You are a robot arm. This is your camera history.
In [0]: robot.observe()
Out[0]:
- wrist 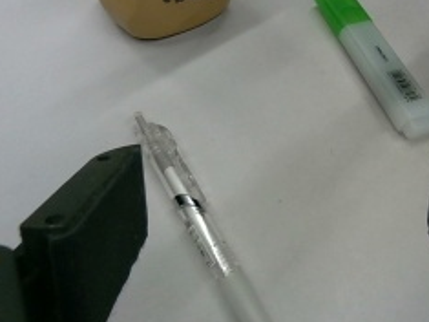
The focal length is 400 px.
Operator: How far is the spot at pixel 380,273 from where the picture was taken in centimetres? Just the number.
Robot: 17.7
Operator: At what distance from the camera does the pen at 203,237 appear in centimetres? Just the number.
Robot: 17.5
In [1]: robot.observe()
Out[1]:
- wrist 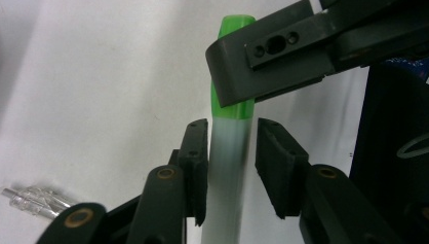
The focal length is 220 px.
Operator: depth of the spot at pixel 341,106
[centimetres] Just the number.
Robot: 16.4
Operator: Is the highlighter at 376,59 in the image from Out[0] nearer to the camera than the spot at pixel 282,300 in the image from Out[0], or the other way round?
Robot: spot at pixel 282,300 in the image from Out[0]
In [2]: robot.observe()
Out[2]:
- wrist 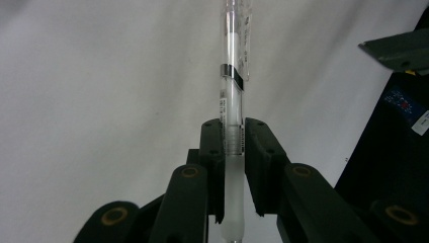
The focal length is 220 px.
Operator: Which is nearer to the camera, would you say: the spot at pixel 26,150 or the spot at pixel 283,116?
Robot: spot at pixel 26,150
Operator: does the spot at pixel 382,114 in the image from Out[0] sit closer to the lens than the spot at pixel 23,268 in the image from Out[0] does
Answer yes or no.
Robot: no
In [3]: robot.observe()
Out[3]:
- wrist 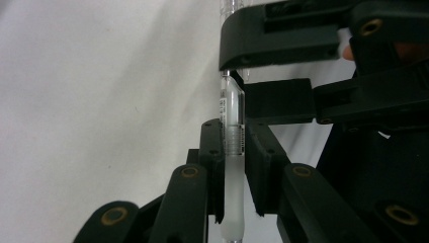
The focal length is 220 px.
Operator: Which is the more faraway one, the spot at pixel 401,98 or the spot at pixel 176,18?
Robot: spot at pixel 176,18
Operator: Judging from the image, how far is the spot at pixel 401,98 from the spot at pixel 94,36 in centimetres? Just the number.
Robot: 18.0
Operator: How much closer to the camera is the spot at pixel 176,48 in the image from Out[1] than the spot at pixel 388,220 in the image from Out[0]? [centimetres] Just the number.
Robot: 3.3
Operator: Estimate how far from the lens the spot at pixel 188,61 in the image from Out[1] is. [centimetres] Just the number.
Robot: 15.7
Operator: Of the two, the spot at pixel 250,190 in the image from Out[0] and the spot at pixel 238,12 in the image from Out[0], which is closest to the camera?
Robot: spot at pixel 250,190 in the image from Out[0]
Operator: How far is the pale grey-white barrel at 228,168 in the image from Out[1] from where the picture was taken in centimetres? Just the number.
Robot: 8.2
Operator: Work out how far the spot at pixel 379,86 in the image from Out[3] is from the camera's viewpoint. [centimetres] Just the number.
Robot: 11.0
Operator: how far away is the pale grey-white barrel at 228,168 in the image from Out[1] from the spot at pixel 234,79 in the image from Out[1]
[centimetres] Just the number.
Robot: 3.2
